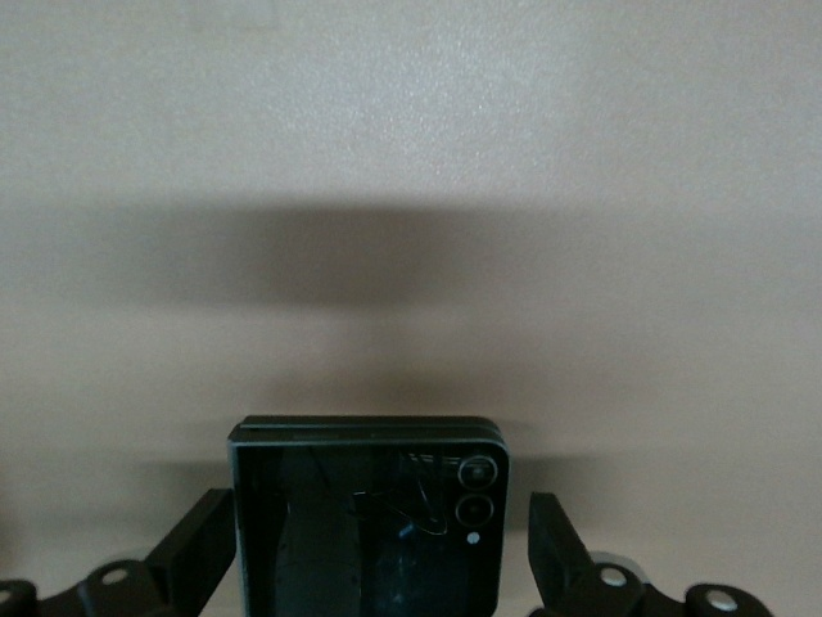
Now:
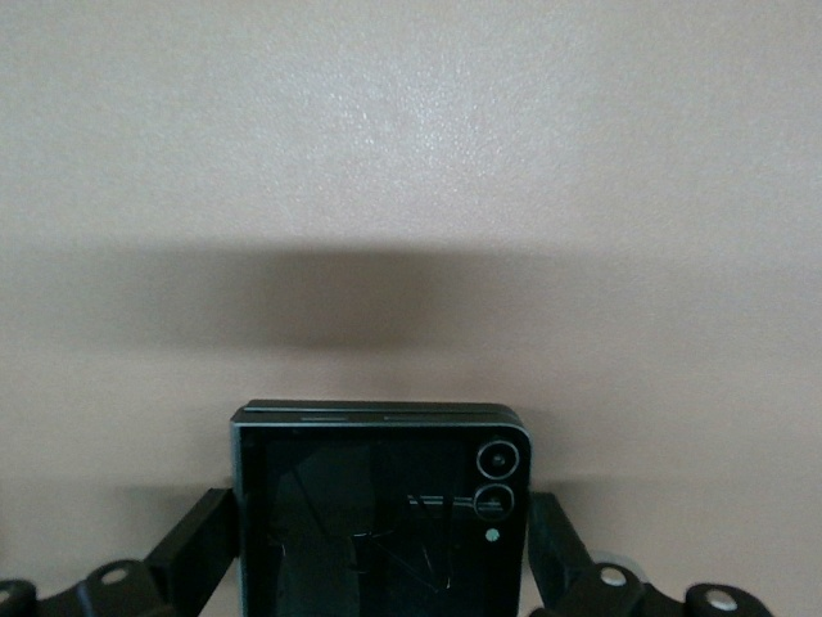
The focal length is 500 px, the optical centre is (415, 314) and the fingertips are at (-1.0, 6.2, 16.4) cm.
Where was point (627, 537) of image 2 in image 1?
[622, 517]
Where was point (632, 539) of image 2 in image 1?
[626, 518]
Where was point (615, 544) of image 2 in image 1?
[613, 521]
